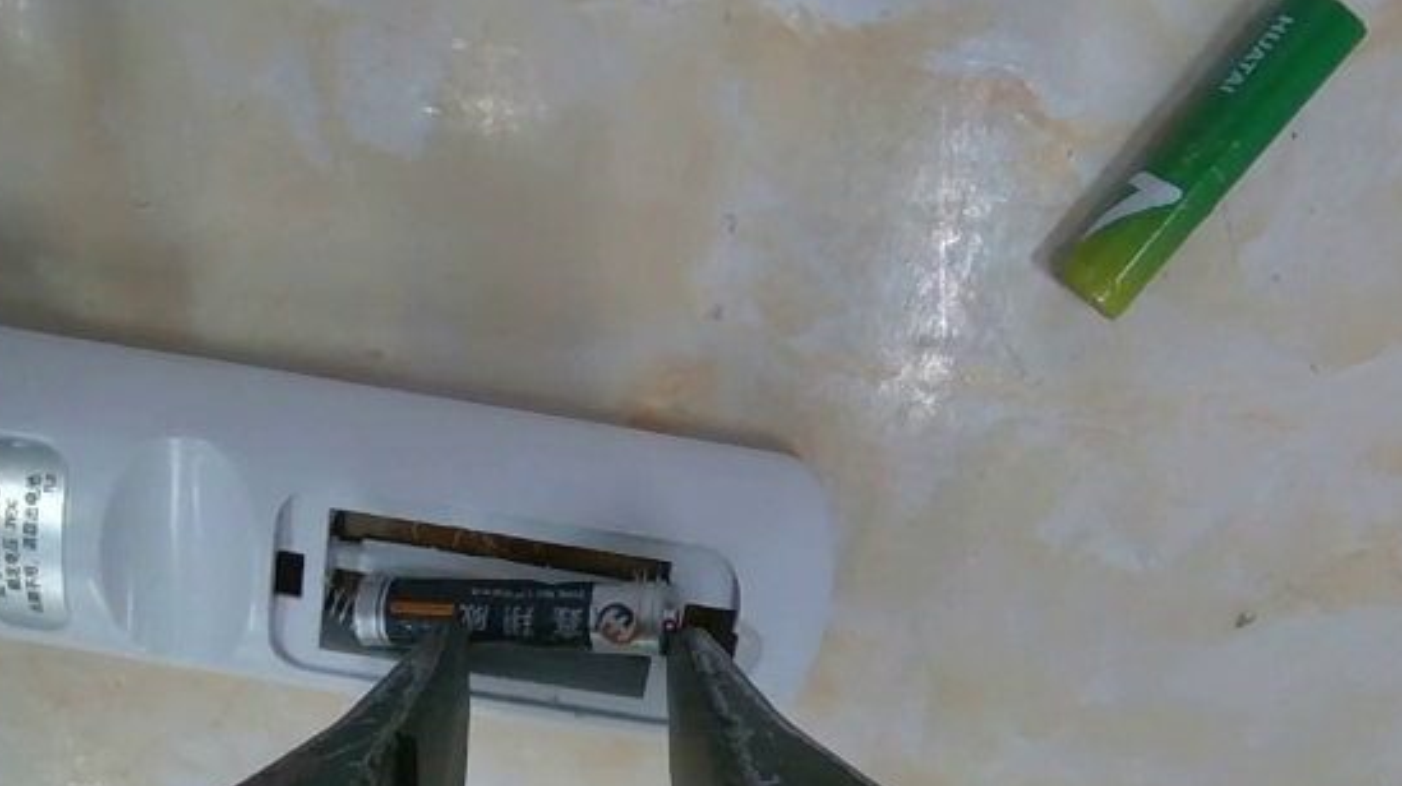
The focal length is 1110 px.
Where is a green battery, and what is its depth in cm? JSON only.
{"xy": [1306, 34], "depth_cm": 12.9}
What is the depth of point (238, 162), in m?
0.15
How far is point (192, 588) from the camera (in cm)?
14.5
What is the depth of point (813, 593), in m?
0.15
